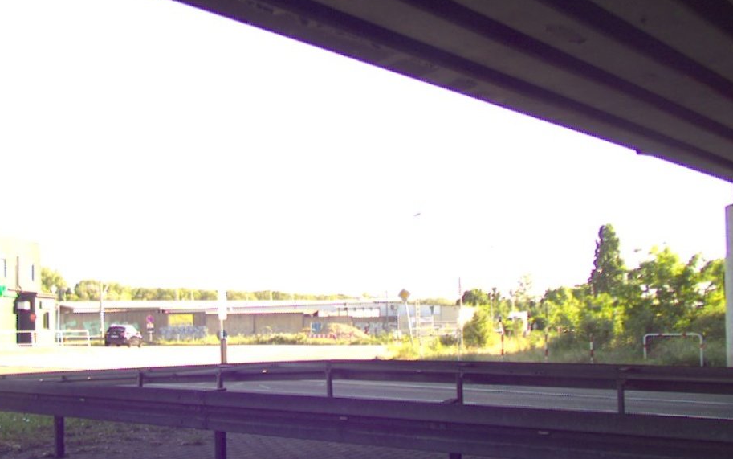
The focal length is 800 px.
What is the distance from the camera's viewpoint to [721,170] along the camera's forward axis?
2139cm

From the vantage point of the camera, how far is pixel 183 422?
599 centimetres

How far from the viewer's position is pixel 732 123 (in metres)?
16.7

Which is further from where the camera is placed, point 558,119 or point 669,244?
point 669,244

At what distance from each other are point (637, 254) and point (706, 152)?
36517 mm

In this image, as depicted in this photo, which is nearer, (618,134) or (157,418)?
(157,418)

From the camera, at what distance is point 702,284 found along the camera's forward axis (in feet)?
177

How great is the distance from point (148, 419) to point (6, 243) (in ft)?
160

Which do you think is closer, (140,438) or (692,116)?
(140,438)

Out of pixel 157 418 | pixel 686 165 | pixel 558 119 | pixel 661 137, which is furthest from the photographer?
pixel 686 165

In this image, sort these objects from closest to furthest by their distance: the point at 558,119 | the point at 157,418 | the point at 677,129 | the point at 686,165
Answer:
the point at 157,418, the point at 558,119, the point at 677,129, the point at 686,165

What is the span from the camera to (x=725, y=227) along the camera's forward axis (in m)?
24.4

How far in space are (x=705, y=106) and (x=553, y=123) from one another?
239 cm

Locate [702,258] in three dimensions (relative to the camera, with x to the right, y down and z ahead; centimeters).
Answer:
(2000, 196, 5420)

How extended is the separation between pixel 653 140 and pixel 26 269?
46.3 metres

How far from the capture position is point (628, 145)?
59.7 ft

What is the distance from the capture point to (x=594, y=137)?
1711 centimetres

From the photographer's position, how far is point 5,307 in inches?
1942

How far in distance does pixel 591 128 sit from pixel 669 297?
39898mm

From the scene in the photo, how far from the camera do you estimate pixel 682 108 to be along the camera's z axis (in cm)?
1729

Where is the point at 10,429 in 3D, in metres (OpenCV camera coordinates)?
(-4.33, 2.36, 9.03)

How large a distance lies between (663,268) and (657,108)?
132 ft

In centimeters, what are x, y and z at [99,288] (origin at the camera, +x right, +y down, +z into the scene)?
(-2589, 541, 7437)
